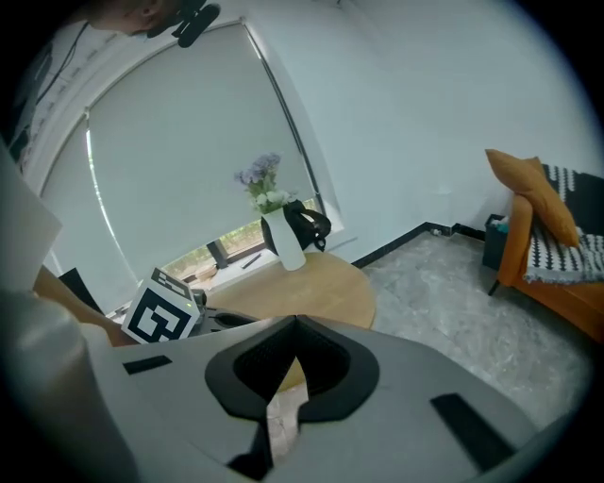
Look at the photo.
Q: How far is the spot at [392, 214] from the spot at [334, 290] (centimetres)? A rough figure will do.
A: 97 centimetres.
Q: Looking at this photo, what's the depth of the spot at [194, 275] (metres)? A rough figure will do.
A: 1.04 metres.
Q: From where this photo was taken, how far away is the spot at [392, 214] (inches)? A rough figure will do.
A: 40 inches.
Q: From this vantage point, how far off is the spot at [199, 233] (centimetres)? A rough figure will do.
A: 91 centimetres.
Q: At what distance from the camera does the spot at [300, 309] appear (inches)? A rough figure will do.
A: 14 inches.
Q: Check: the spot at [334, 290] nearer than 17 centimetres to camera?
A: No.
